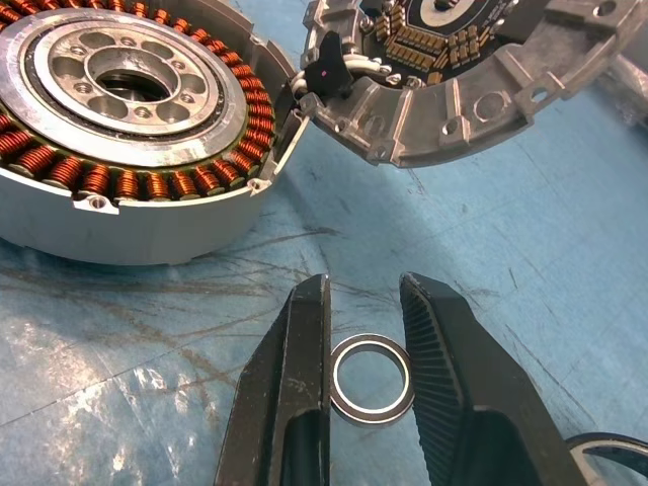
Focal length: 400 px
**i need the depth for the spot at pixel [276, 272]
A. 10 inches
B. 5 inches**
B

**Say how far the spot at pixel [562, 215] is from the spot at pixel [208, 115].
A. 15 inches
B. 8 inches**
B

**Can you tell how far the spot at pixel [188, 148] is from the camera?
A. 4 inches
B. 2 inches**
A

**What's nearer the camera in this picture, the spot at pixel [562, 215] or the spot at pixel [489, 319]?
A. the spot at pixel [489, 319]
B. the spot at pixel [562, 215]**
A

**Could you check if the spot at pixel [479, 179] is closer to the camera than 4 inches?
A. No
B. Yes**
A

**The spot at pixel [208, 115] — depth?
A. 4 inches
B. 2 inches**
A

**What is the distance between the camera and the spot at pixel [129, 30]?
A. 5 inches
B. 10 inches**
A

